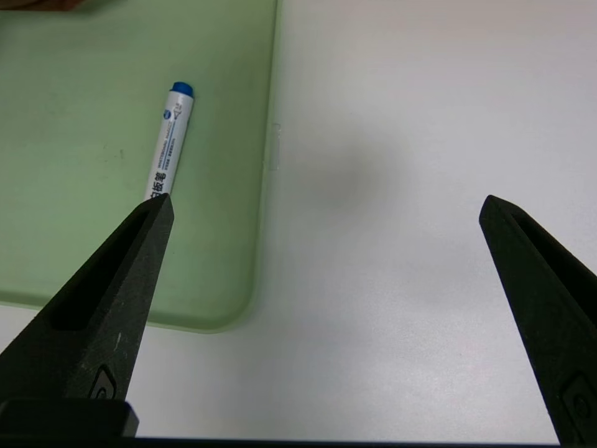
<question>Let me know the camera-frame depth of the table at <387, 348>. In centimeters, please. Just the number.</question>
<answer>25.6</answer>
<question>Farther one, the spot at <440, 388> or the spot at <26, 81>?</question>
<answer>spot at <26, 81></answer>
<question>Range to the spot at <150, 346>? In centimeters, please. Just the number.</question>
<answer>27.8</answer>
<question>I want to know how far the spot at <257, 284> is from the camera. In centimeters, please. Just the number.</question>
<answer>26.7</answer>
